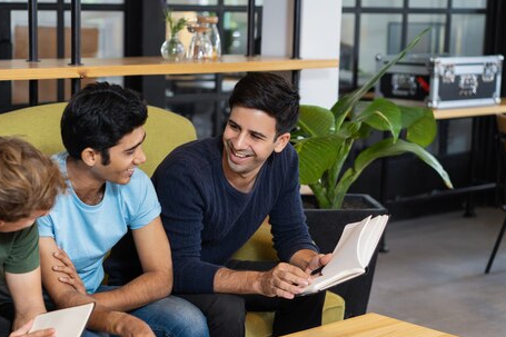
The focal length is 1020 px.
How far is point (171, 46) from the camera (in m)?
3.75
